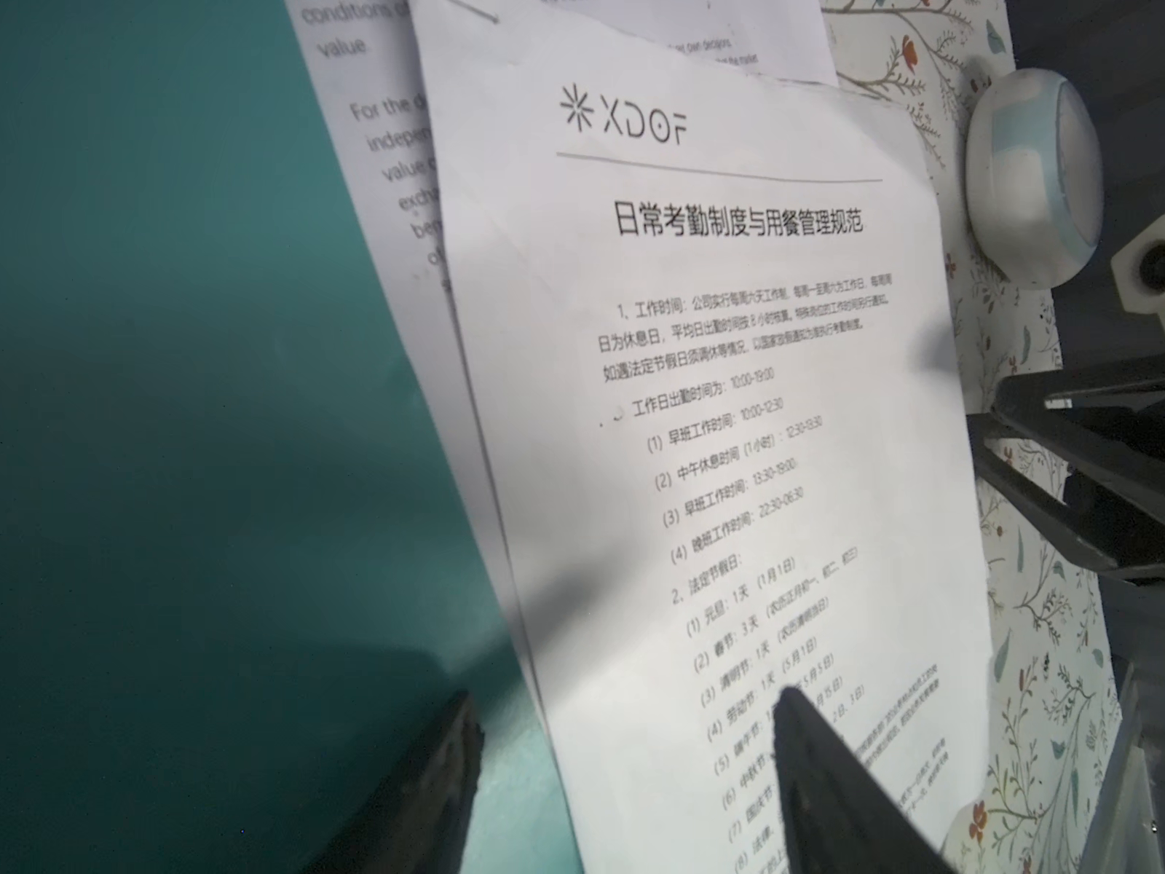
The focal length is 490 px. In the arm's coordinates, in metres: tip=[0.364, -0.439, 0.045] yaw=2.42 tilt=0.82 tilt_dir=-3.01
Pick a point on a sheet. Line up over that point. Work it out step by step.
Sheet: at (694, 216)
Spot straight below the gripper: (564, 685)
Offset right in the image ≈ 0.038 m
Offset up in the image ≈ 0.116 m
Image right, in the arm's axes = (cos(yaw), sin(yaw)) = (cos(2.42), sin(2.42)) = (-0.751, 0.661)
Image up, in the arm's axes = (-sin(yaw), cos(yaw)) = (-0.661, -0.751)
Move = offset right * image right + offset up * image up = 0.038 * (-0.751, 0.661) + 0.116 * (-0.661, -0.751) = (-0.105, -0.062) m
Goal = tip + move = (0.364, -0.439) + (-0.105, -0.062) = (0.259, -0.501) m
Length of the move = sqrt((-0.105)^2 + (-0.062)^2) = 0.122 m
Lined up to begin with (within 0.02 m)? 0.122 >= 0.02, so no
